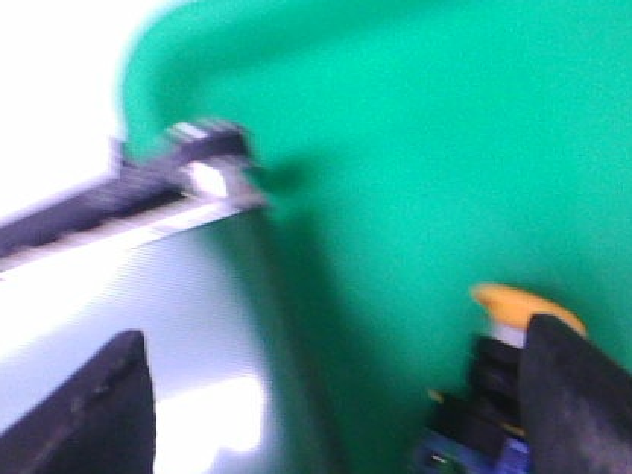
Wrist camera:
In gripper coordinates, the offset from the fingertips to the button at (494, 438) is five centimetres to the right, nine centimetres down and ten centimetres forward.
Measured left/right from the fingertips, the green tray at (578, 88) sits ten centimetres to the right.
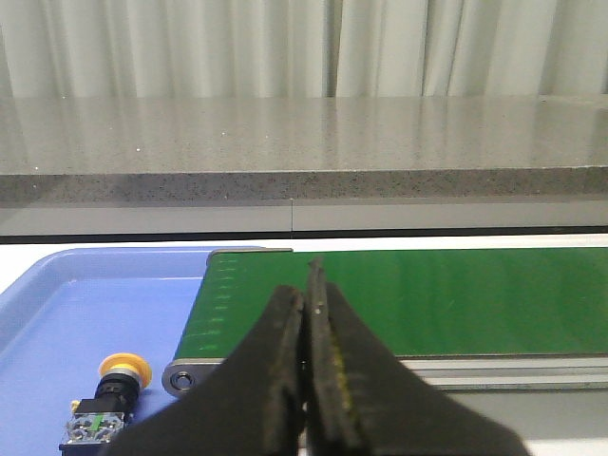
In gripper coordinates, the offset from the fingertips to the button at (109, 399) is twelve centimetres to the left, fifteen centimetres down and fifteen centimetres forward.
Measured left/right from the fingertips, the blue tray at (66, 304) sits twenty-three centimetres to the left.
